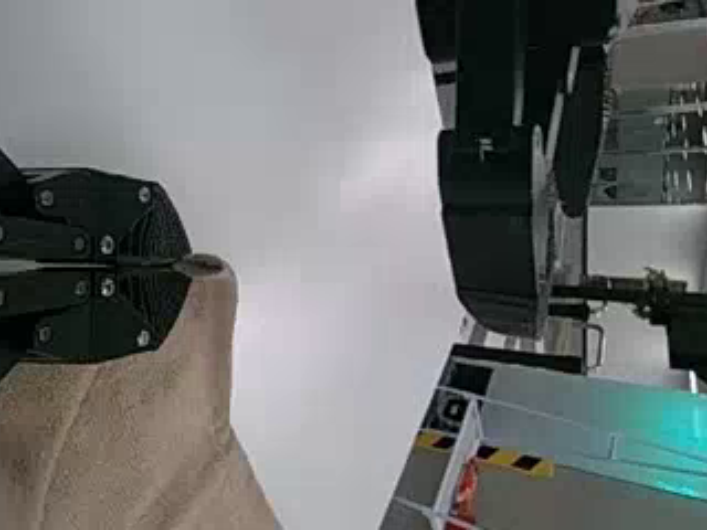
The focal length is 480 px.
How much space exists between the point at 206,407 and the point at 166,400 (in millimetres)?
29

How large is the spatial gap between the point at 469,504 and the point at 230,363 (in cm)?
183.9

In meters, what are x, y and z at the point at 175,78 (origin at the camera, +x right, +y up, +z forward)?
(-0.102, 0.107, 0.272)

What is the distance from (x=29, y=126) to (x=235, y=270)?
137 mm

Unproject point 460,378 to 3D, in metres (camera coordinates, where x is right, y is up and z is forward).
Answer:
(0.586, -0.625, 2.636)

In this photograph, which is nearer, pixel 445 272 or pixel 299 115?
pixel 299 115

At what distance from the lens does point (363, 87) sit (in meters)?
0.453

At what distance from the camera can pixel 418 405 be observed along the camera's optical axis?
593mm

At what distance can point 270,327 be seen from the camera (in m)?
0.343

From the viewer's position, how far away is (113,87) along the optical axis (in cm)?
23.9

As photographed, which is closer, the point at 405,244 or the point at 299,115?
the point at 299,115

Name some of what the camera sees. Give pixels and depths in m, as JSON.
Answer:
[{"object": "towel", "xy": [129, 442], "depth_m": 0.242}]

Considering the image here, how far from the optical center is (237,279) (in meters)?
0.312

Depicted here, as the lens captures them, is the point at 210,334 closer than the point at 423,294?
Yes

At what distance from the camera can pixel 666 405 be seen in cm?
219.8

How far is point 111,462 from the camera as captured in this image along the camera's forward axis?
0.234 metres

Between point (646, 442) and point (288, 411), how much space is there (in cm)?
215.0

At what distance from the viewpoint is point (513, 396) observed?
2450mm
